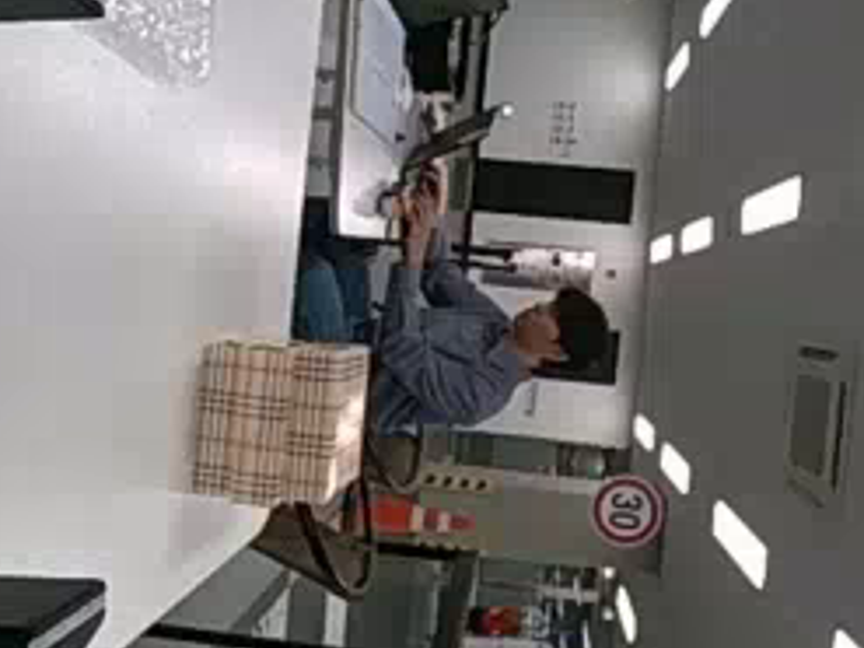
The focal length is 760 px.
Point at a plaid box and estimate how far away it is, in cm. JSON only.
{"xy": [278, 453], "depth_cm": 49.9}
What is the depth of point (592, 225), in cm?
1076.1
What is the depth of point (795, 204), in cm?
492.3
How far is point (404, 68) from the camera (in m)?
1.63
